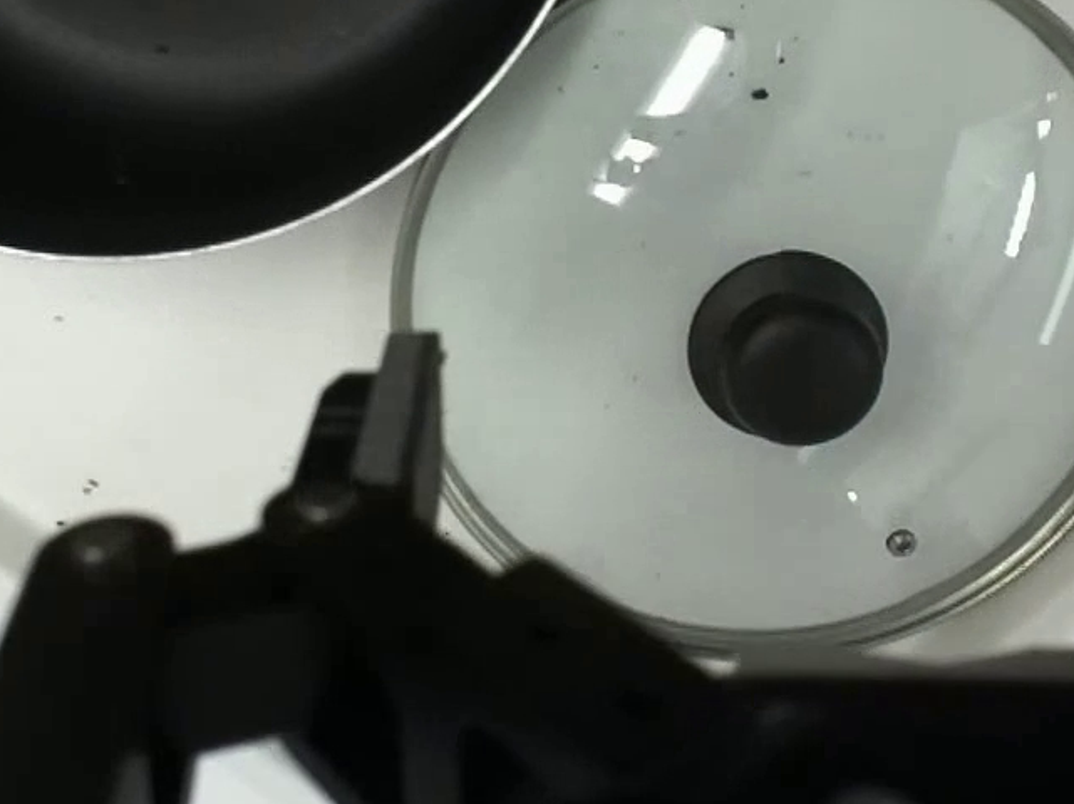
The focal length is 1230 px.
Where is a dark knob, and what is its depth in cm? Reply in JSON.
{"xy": [788, 332], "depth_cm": 37.8}
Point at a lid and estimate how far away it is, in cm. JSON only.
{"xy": [781, 248], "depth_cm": 40.5}
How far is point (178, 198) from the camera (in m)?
0.346
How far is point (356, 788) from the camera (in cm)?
11.1
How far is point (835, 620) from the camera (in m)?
0.446
